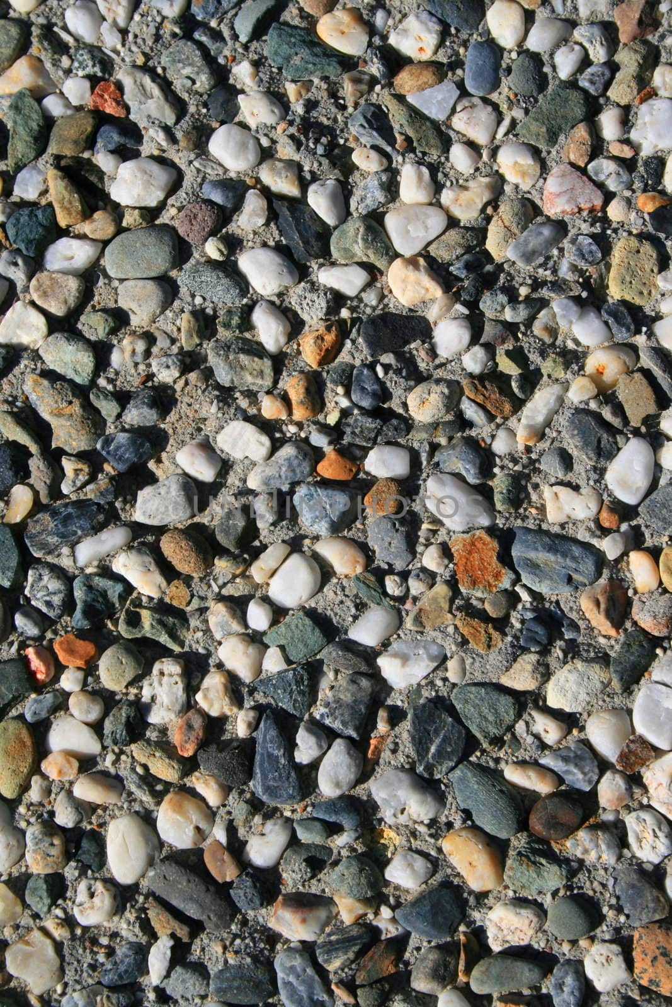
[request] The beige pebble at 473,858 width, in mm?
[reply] 13 millimeters wide.
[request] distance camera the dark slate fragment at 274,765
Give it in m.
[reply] 0.340 meters or so.
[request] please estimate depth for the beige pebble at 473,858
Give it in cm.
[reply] It's roughly 33.0 centimeters from the lens.
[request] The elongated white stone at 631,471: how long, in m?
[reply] I'd guess 0.021 meters.
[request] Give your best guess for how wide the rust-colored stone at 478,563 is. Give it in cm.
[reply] Around 1.5 centimeters across.
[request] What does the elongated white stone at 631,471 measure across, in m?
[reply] Probably around 0.014 meters.
